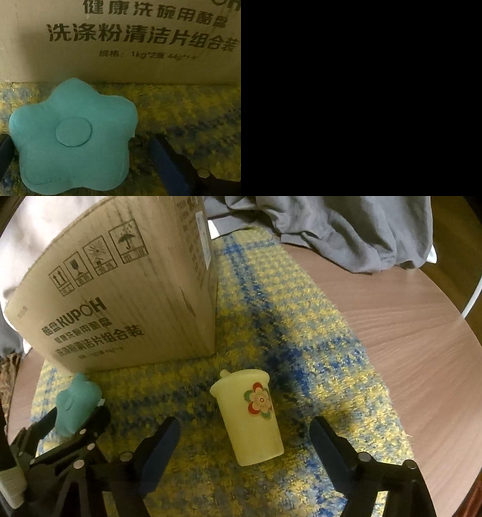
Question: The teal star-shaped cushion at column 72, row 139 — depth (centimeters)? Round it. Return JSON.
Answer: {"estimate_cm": 10}

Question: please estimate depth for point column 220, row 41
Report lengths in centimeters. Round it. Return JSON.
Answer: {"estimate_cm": 11}

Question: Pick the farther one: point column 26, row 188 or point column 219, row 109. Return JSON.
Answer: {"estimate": "point column 219, row 109"}

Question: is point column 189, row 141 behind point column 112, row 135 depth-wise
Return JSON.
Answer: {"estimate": true}

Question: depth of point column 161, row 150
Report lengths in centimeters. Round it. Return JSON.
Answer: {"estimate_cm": 10}

